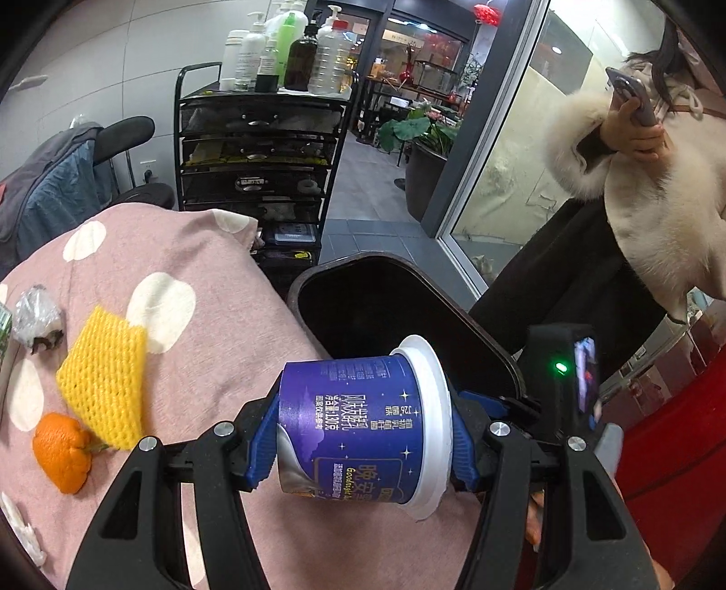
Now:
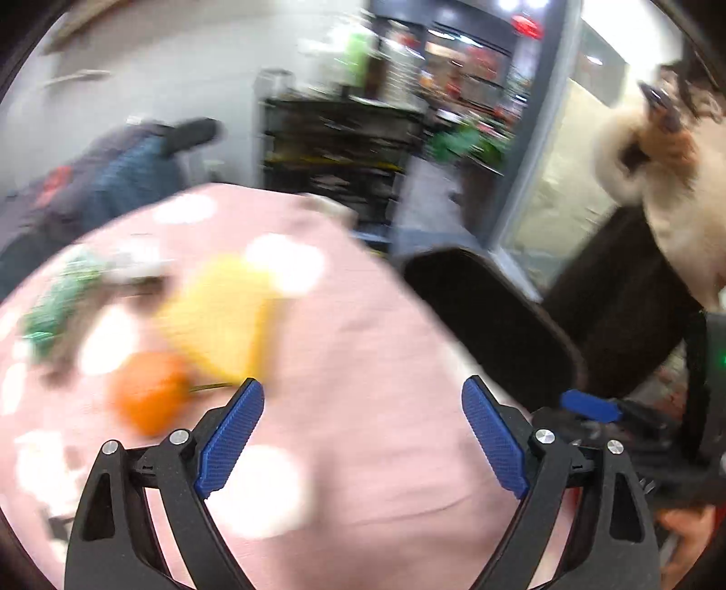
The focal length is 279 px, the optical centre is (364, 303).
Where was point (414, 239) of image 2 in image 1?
[354, 231]
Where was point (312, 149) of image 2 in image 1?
[231, 149]
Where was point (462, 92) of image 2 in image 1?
[415, 79]
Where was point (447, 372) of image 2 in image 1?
hidden
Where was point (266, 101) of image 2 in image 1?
[181, 99]
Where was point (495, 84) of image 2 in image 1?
[450, 71]
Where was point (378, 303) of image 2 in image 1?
[251, 355]
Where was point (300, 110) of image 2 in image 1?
[217, 106]
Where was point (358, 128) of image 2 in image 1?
[280, 123]
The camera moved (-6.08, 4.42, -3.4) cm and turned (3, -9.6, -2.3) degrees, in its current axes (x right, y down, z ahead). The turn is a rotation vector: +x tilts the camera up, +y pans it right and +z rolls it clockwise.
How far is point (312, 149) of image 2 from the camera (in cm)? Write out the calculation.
Match in image 1: (231, 149)
Lens distortion: too large to triangulate
Estimated depth ≈ 53.0 cm
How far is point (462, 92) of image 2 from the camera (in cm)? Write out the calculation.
Match in image 1: (415, 79)
Lens distortion: too large to triangulate
Estimated depth ≈ 306.1 cm
